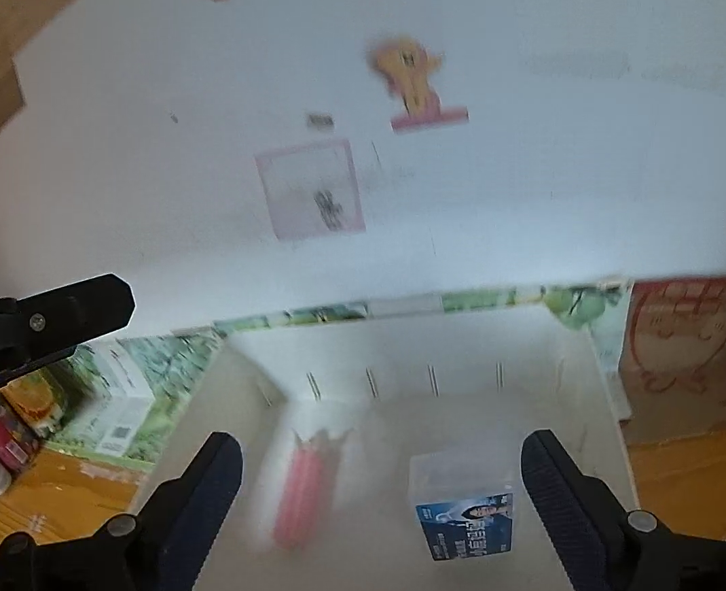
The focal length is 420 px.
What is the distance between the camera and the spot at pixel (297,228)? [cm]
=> Somewhere near 31.7 centimetres.
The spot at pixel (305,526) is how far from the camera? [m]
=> It's roughly 0.287 metres from the lens.
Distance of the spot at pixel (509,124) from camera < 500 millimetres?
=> Yes
